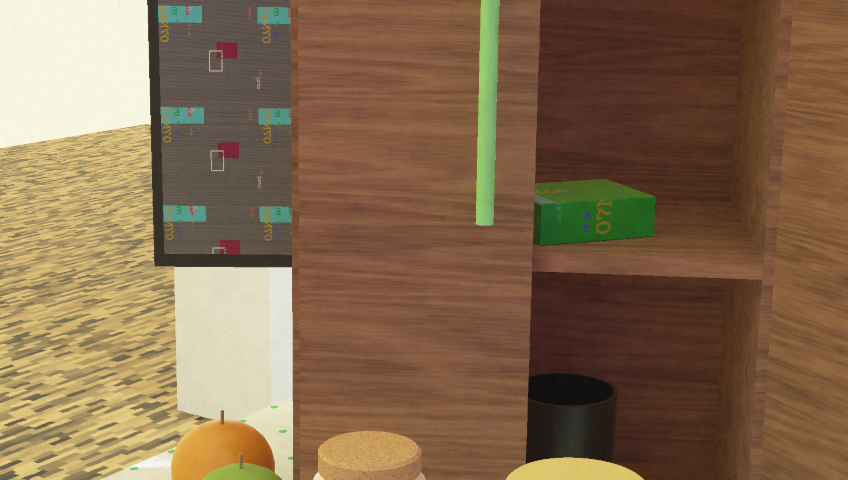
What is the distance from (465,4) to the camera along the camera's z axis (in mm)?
889

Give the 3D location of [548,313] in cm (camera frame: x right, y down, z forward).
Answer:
(9.7, 5.7, 113.8)

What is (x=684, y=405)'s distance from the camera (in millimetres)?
1145

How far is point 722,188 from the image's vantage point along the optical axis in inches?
43.47

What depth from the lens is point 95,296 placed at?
4156 mm

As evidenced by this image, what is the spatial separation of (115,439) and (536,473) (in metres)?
2.40

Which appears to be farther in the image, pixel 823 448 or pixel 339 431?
pixel 339 431

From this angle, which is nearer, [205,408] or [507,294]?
[507,294]

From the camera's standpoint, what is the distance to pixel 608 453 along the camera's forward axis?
104.7 centimetres

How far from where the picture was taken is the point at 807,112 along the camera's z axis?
2.895ft

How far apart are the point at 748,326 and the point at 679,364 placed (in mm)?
163

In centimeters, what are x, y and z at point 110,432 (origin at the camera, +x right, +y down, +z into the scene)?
(-66.4, 40.8, 309.7)

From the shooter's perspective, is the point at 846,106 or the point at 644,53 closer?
the point at 846,106

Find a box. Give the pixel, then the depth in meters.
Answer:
(590, 212), 0.959 meters

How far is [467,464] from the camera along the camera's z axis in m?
0.95

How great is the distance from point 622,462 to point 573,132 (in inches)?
10.50

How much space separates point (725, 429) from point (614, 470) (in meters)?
0.33

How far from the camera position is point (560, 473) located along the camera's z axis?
0.78 metres
